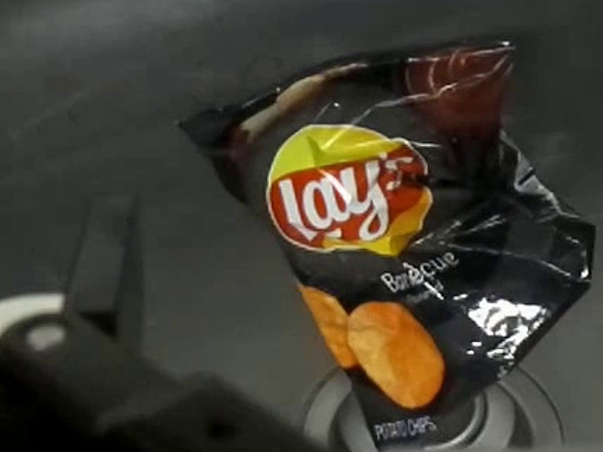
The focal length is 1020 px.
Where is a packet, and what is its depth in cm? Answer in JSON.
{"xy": [364, 155], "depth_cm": 35.6}
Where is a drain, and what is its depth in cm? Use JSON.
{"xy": [507, 419], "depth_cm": 43.2}
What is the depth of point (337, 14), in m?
0.378
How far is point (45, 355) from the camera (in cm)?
10.9
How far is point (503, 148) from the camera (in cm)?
36.9
